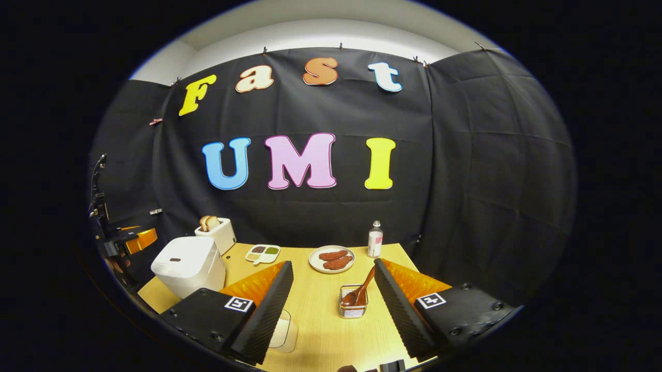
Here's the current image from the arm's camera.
> Tell me the distance from the viewpoint to the divided dish located at [262, 253]. Report lengths in inches.
From where the picture was taken, the divided dish located at [262, 253] is about 27.8 in away.
> Tell me how far into the scene the plate located at [332, 259] sits, measured from the camera. Report lengths in inches.
In this image, the depth of the plate located at [332, 259] is roughly 26.3 in.
> What's the depth to the bottle located at [374, 240] in inches?
The depth of the bottle located at [374, 240] is 25.8 in.
> the camera and the toaster located at [217, 231] less than 10 in apart? (yes/no)
No.
> Who's closer to the camera, point [389, 229] or point [460, 171]?
Depth-wise, of point [389, 229] and point [460, 171], the nearer is point [460, 171].
> What is the depth value of point [420, 104] in inches?
The range from the camera to point [420, 104] is 32.6 in.
